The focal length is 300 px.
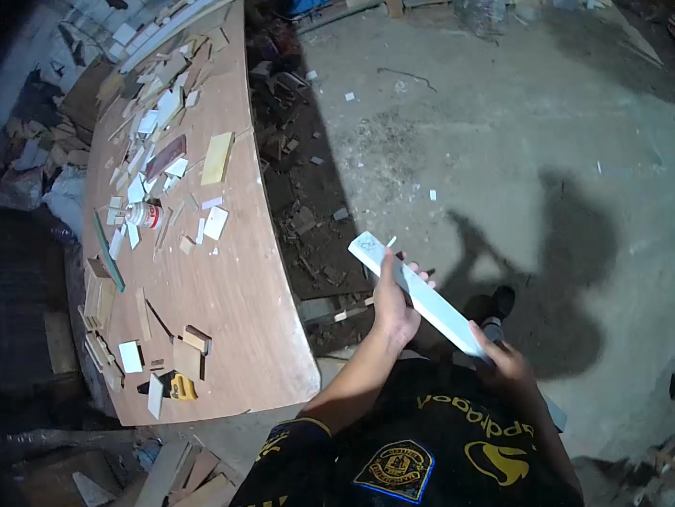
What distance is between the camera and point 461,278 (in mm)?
1316

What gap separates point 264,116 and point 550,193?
1760 mm

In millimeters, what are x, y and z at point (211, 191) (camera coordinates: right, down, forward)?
(-401, -196, 855)

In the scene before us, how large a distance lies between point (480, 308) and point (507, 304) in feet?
0.444

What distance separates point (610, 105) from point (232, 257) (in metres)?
2.232

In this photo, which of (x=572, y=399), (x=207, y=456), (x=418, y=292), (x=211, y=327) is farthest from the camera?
(x=207, y=456)

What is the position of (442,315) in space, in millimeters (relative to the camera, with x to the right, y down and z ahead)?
(165, 98, 438)

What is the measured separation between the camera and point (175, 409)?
825 millimetres

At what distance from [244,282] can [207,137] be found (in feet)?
1.743

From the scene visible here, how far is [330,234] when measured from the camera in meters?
1.528

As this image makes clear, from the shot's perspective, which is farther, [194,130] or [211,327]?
[194,130]

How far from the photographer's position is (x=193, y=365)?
805 mm

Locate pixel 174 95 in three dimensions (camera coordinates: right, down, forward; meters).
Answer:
(-0.710, -0.649, 0.959)

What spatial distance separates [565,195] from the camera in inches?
48.29

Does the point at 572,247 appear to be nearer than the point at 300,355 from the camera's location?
No

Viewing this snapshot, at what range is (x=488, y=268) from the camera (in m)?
1.283

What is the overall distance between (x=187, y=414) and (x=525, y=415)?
3.267 feet

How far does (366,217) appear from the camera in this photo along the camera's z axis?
58.57 inches

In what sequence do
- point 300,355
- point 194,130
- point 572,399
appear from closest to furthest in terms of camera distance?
point 300,355
point 194,130
point 572,399

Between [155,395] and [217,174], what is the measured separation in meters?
0.802

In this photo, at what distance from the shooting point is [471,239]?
1351 mm

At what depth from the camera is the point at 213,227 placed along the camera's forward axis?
2.750 ft

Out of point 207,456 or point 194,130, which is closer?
point 194,130
